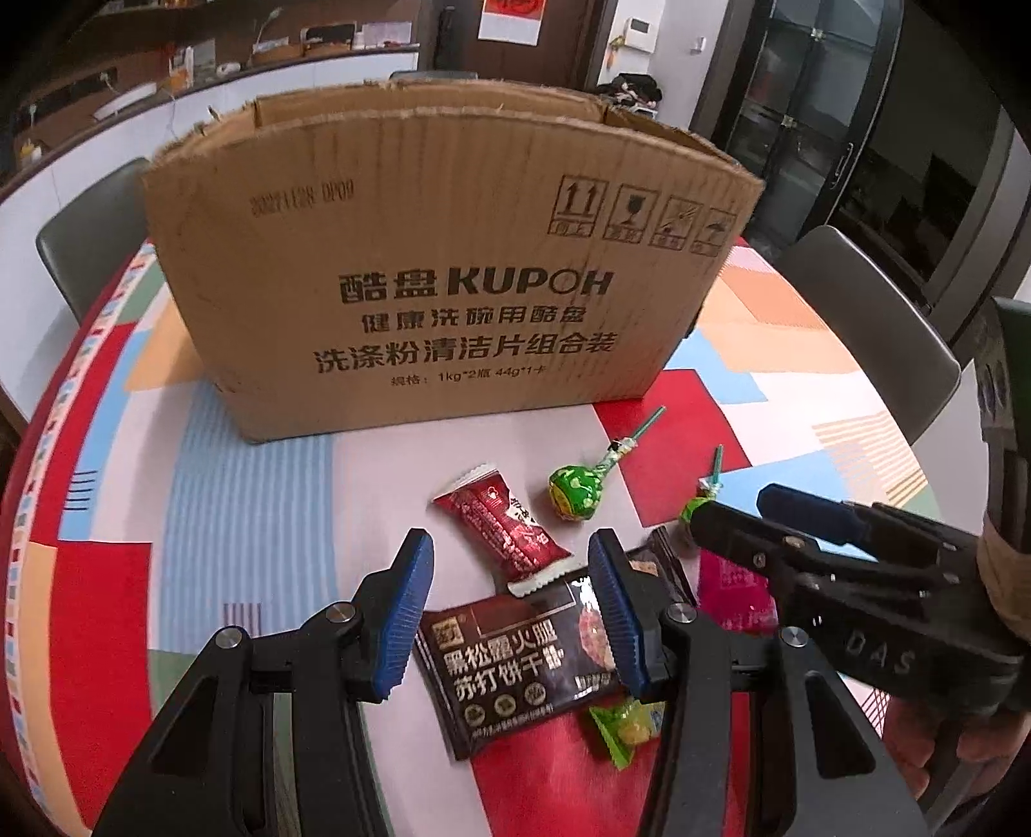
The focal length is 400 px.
(1) When you look at this photo, can you tell me which of the two, the dark packet or the green candy at (x=574, y=487), is positioned farther away from the camera that took it?
Solution: the green candy
(2) gripper aperture needed for the green candy at (x=574, y=487)?
Solution: 0.9 inches
